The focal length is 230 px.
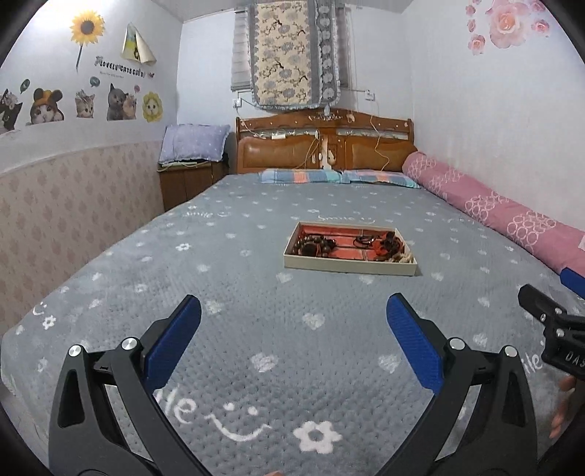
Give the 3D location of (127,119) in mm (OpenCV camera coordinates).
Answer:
(-1338, -928, 1296)

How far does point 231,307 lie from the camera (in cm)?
40.6

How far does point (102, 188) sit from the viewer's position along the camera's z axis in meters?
1.151

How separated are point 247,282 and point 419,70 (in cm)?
244.3

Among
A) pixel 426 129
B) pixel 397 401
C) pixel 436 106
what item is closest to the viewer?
pixel 397 401

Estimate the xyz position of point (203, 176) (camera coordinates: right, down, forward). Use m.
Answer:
(-0.788, -0.506, 1.856)

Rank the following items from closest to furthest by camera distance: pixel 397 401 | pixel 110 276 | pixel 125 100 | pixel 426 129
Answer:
1. pixel 397 401
2. pixel 110 276
3. pixel 125 100
4. pixel 426 129

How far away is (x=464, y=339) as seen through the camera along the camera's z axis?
0.284m

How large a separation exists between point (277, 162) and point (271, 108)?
1.843 ft

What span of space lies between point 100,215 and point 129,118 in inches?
33.12

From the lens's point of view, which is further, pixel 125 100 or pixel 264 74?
pixel 264 74

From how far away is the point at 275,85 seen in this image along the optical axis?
1828 millimetres

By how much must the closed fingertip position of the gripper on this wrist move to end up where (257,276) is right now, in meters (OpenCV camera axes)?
(-0.080, 0.064, 0.380)

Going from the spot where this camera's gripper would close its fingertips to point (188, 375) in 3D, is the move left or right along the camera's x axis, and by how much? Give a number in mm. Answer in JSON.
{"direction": "left", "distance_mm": 146}

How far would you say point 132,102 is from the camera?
1302 millimetres

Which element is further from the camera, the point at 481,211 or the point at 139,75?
the point at 139,75

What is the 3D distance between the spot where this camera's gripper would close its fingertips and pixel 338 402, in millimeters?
210

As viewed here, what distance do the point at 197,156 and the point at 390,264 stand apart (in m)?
1.872

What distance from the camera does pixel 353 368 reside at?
279 millimetres

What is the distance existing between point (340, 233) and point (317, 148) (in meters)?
1.484

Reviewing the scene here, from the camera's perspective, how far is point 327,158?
2.003 metres

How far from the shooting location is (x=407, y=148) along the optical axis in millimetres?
1911

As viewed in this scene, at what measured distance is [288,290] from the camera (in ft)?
1.526

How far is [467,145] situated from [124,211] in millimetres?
2627

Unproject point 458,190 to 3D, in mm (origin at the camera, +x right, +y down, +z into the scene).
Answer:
(1031, -264, 1110)

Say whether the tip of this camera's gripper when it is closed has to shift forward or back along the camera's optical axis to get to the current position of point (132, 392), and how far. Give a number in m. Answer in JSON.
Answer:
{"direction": "back", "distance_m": 0.088}

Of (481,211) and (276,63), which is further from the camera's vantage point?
(276,63)
